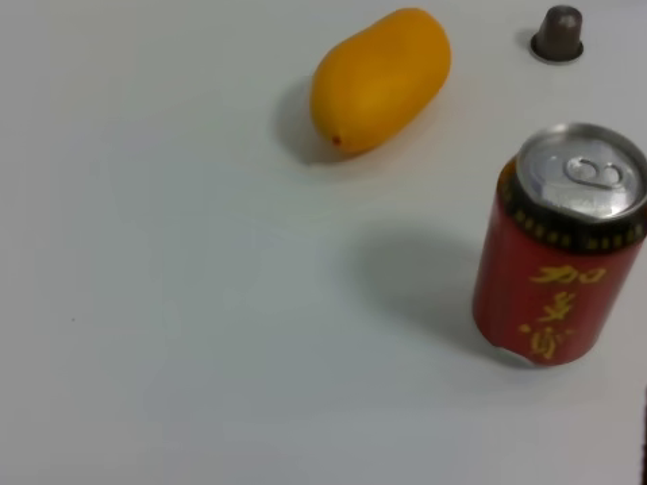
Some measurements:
The estimated depth of the red soda can at pixel [563, 249] from the camera is 33.7 centimetres.
The estimated depth of the spot at pixel [489, 458] from the camera is 38.6 centimetres.
The estimated depth of the spot at pixel [106, 131] from the camera is 52.4 centimetres.
The estimated depth of the spot at pixel [308, 337] from the camera is 42.7 centimetres.
The estimated depth of the spot at pixel [292, 242] from the camera is 46.7 centimetres.
